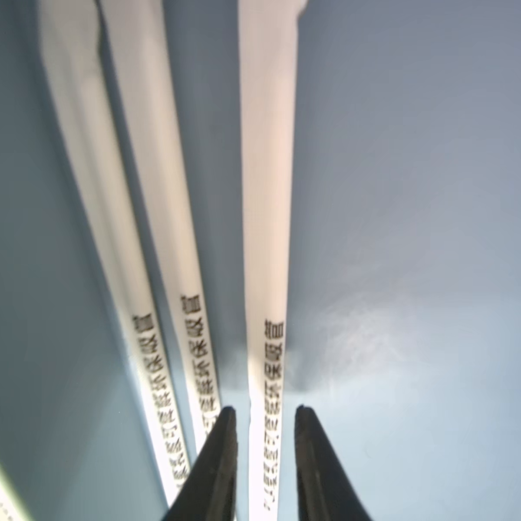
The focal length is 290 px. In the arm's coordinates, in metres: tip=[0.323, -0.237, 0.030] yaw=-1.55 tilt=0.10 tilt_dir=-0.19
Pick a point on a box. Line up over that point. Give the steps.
Box: pixel (447, 180)
Where the gripper would land: (273, 401)
Gap right in the image ≈ 0.045 m
Gap up in the image ≈ 0.071 m
Image right, in the arm's axes = (cos(yaw), sin(yaw)) = (cos(-1.55), sin(-1.55)) = (0.021, -1.000)
Image up, in the arm's axes = (-sin(yaw), cos(yaw)) = (1.000, 0.021)
Move = gap right * image right + gap up * image up = 0.045 * (0.021, -1.000) + 0.071 * (1.000, 0.021) = (0.072, -0.044) m
New position = tip + move = (0.323, -0.237) + (0.072, -0.044) = (0.395, -0.281) m
Distance to move = sqrt(0.072^2 + (-0.044)^2) = 0.084 m
Lined up to begin with (within 0.02 m)? 0.084 >= 0.02, so no
